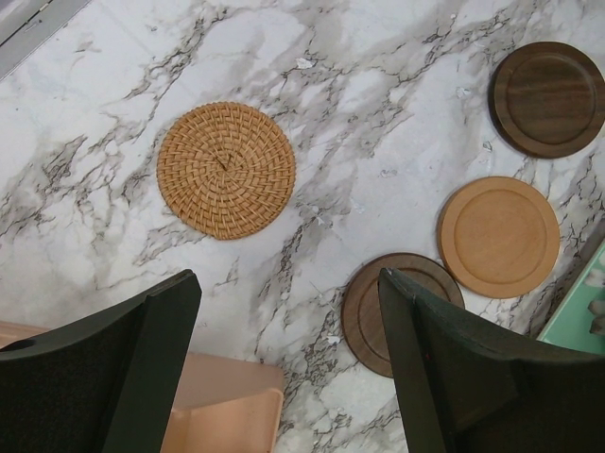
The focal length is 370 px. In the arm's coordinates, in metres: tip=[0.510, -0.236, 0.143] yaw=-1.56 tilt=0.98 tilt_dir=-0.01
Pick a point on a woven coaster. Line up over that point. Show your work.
Woven coaster: at (225, 160)
Spot straight below the gripper: (290, 274)
Error right in the picture ≈ -0.046 m
Error up in the picture ≈ 0.081 m
Picture right, in the arm's axes = (cos(yaw), sin(yaw)) = (cos(-1.56), sin(-1.56)) = (0.011, -1.000)
Picture up, in the arm's axes = (-sin(yaw), cos(yaw)) = (1.000, 0.011)
Move = error right · picture right + error up · picture up = -0.046 · (0.011, -1.000) + 0.081 · (1.000, 0.011) = (0.080, 0.047) m
Goal = tip + move = (0.510, -0.236) + (0.080, 0.047) = (0.590, -0.189) m
Distance to move = √(0.080² + 0.047²) = 0.093 m
Lined up before the move (within 0.02 m)? 0.093 ≥ 0.02, so no
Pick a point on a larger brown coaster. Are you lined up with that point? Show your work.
Larger brown coaster: at (546, 90)
Spot straight below the gripper: (290, 274)
Error right in the picture ≈ 0.193 m
Error up in the picture ≈ 0.137 m
Picture right, in the arm's axes = (cos(yaw), sin(yaw)) = (cos(-1.56), sin(-1.56)) = (0.011, -1.000)
Picture up, in the arm's axes = (-sin(yaw), cos(yaw)) = (1.000, 0.011)
Move = error right · picture right + error up · picture up = 0.193 · (0.011, -1.000) + 0.137 · (1.000, 0.011) = (0.139, -0.191) m
Goal = tip + move = (0.510, -0.236) + (0.139, -0.191) = (0.649, -0.427) m
Distance to move = √(0.139² + (-0.191)²) = 0.236 m
Lined up (within 0.02 m)? 0.236 ≥ 0.02, so no
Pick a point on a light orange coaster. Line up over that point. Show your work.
Light orange coaster: at (498, 226)
Spot straight below the gripper: (290, 274)
Error right in the picture ≈ 0.153 m
Error up in the picture ≈ 0.033 m
Picture right, in the arm's axes = (cos(yaw), sin(yaw)) = (cos(-1.56), sin(-1.56)) = (0.011, -1.000)
Picture up, in the arm's axes = (-sin(yaw), cos(yaw)) = (1.000, 0.011)
Move = error right · picture right + error up · picture up = 0.153 · (0.011, -1.000) + 0.033 · (1.000, 0.011) = (0.035, -0.153) m
Goal = tip + move = (0.510, -0.236) + (0.035, -0.153) = (0.545, -0.389) m
Distance to move = √(0.035² + (-0.153)²) = 0.157 m
Lined up before the move (within 0.02 m)? 0.157 ≥ 0.02, so no
